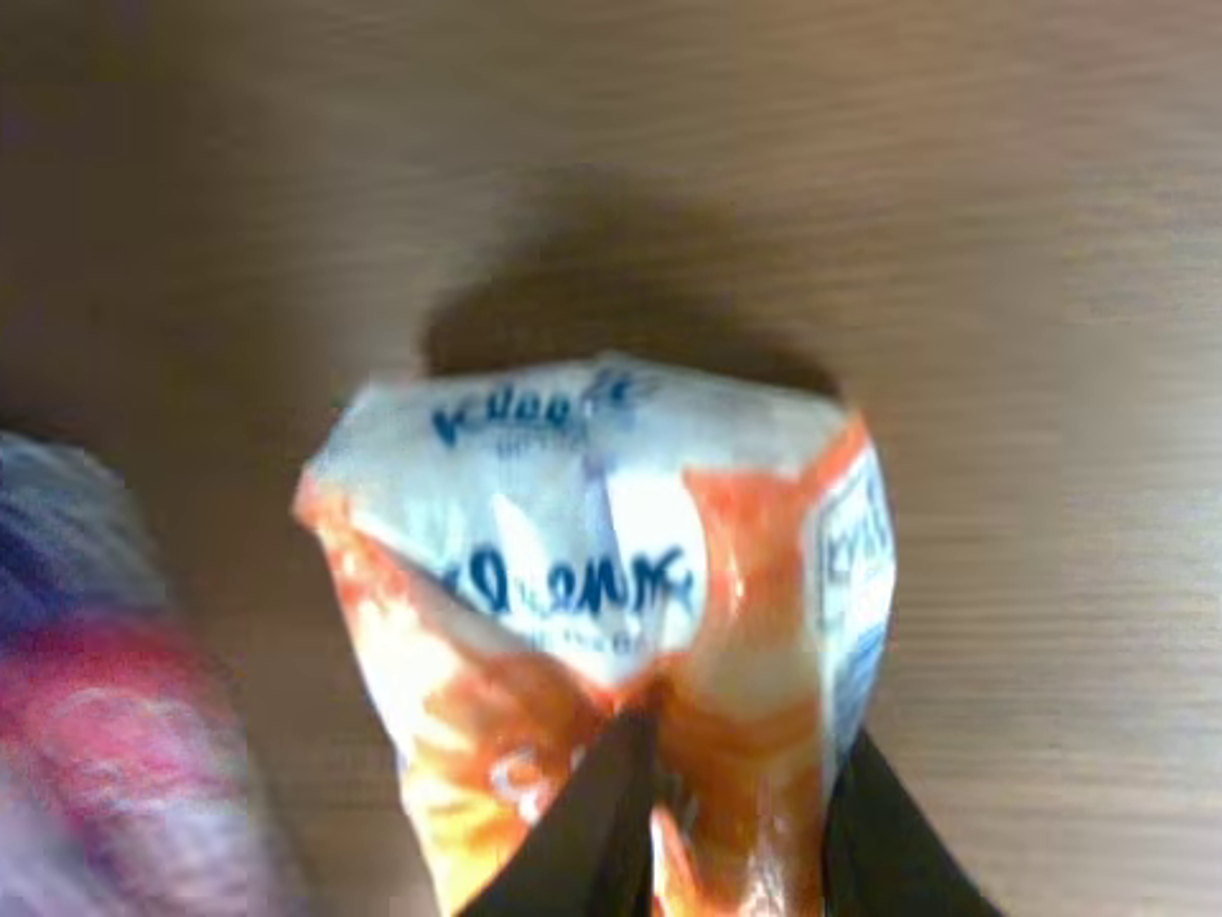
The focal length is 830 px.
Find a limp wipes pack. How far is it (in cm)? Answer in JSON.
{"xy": [596, 523], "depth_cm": 7.7}
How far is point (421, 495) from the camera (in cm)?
8.0
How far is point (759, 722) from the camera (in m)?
0.077
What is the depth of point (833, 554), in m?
0.077
